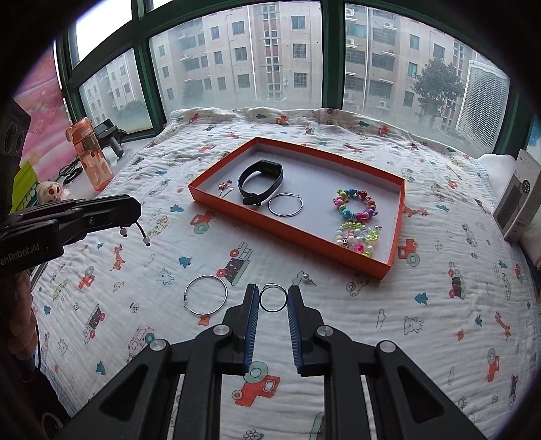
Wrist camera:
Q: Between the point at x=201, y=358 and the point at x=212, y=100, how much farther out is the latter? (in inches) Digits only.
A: 19.4
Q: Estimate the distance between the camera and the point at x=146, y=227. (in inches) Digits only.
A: 11.4
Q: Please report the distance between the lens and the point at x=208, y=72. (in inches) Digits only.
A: 19.0
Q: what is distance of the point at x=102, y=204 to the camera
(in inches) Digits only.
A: 4.0
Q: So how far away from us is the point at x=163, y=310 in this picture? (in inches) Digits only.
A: 7.9
